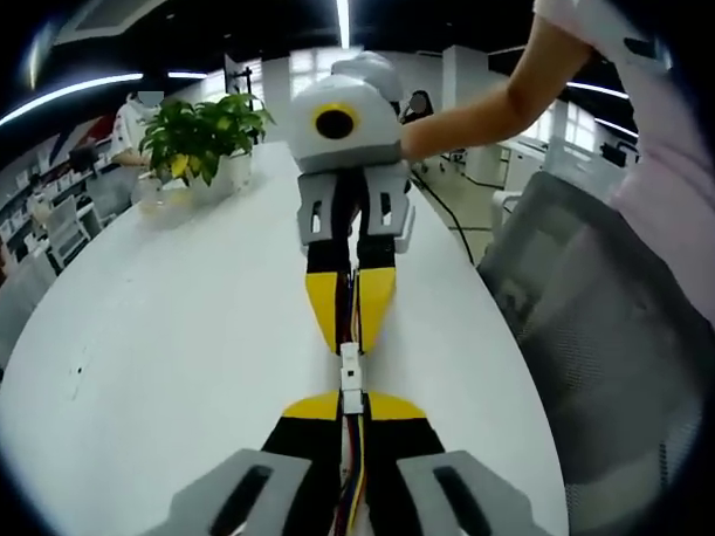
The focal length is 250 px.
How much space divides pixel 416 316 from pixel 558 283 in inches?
6.99

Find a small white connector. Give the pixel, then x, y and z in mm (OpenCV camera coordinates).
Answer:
(351, 393), at (-3, 58, 104)

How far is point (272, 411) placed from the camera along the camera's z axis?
0.588ft

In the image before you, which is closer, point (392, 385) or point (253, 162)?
point (392, 385)

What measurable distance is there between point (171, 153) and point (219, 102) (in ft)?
0.62

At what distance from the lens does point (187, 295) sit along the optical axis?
298 millimetres

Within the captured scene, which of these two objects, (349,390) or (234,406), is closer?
(349,390)

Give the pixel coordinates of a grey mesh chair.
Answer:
[606, 338]

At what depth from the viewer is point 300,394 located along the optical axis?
19.4 centimetres

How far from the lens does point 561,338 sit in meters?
0.20

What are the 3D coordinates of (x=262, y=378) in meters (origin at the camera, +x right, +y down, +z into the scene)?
(-0.090, 0.104, 0.206)

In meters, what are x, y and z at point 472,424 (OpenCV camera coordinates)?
(0.099, 0.133, 0.164)

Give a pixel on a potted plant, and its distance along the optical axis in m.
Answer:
(200, 128), 0.450 m

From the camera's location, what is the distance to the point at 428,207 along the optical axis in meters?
0.52

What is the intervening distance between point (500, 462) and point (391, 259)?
0.630ft

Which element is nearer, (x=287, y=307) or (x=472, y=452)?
(x=472, y=452)

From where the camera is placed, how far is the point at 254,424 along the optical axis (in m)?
0.17

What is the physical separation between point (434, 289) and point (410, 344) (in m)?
0.10

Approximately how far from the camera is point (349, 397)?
0.10m

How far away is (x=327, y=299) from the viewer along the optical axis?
149 millimetres
